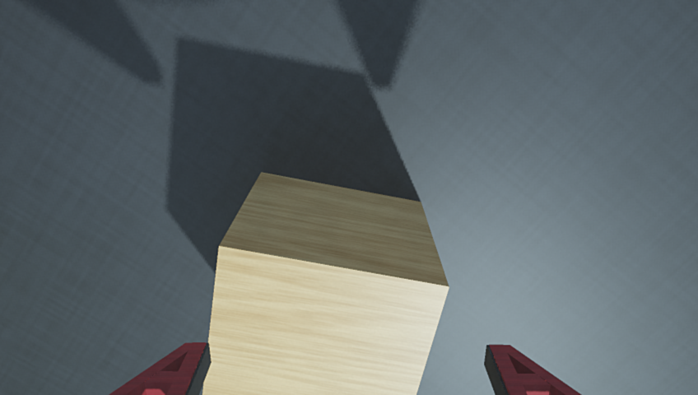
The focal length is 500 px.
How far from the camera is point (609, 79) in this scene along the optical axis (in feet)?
0.55

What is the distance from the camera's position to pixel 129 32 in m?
0.17

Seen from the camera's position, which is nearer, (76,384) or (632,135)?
(632,135)

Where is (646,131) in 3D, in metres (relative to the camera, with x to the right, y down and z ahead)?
(0.104, -0.023, 0.174)

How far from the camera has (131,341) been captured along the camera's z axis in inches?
8.24

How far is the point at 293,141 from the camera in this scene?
6.98 inches

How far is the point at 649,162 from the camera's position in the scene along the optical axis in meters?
0.18

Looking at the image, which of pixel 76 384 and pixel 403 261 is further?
pixel 76 384

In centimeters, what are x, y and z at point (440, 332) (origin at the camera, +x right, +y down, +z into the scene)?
(3.8, 5.6, 20.6)

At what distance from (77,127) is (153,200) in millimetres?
36

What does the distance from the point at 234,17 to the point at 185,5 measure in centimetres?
1.6

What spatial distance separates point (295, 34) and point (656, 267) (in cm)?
16.1

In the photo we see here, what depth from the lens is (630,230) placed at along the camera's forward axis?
188 millimetres

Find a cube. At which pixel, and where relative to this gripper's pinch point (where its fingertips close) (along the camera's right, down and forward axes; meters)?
[323,293], offset (-0.006, -0.013, 0.009)

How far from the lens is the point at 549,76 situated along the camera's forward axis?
0.17 meters

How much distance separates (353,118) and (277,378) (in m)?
0.09

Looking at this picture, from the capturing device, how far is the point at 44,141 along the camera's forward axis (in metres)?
0.18
